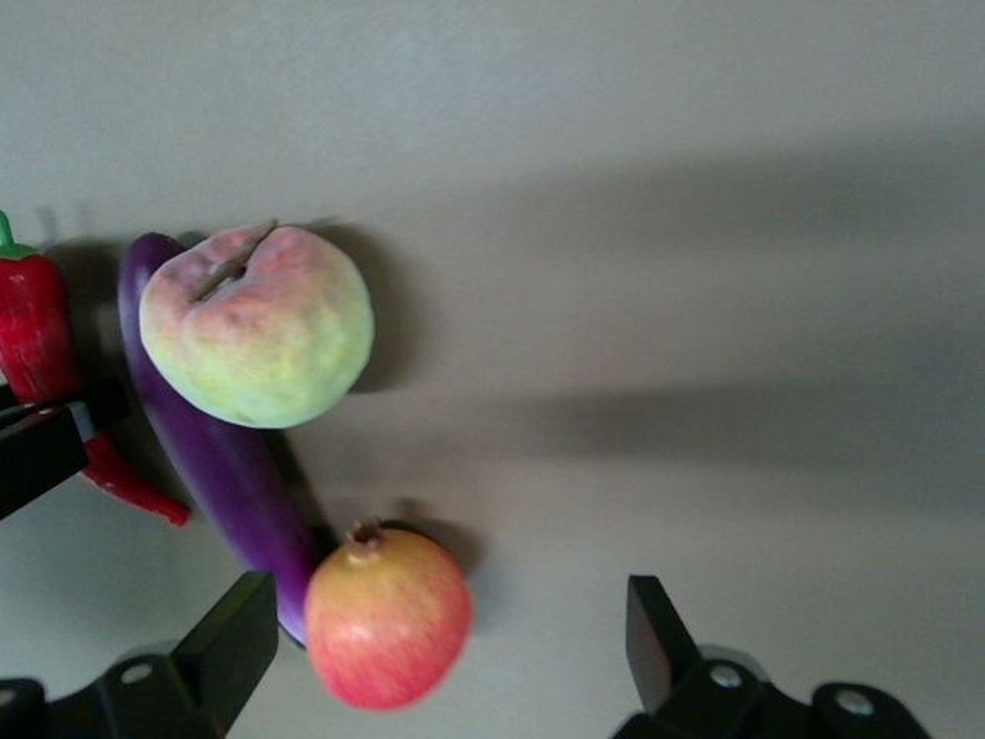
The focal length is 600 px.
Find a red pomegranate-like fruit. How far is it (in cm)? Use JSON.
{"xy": [388, 604], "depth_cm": 25.0}
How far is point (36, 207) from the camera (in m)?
0.271
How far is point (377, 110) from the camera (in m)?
0.224
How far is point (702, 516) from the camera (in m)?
0.267
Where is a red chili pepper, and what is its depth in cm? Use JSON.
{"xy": [39, 365], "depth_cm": 27.1}
